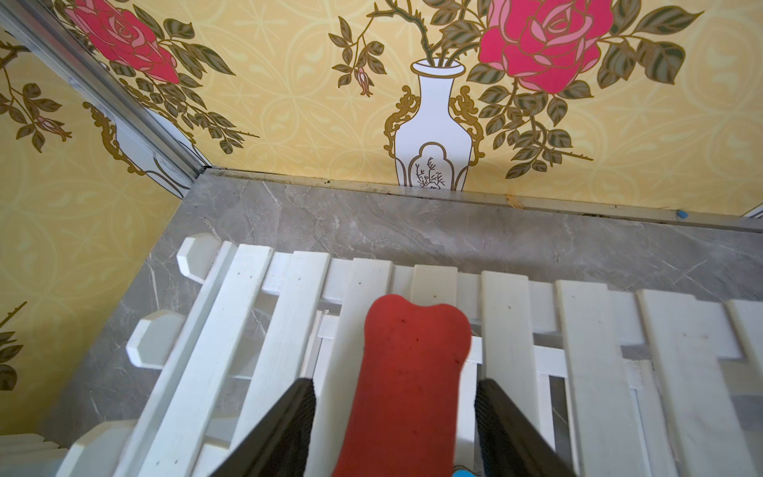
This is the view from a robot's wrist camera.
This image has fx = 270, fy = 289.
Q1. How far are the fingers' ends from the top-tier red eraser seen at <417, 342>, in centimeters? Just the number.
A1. 2.1

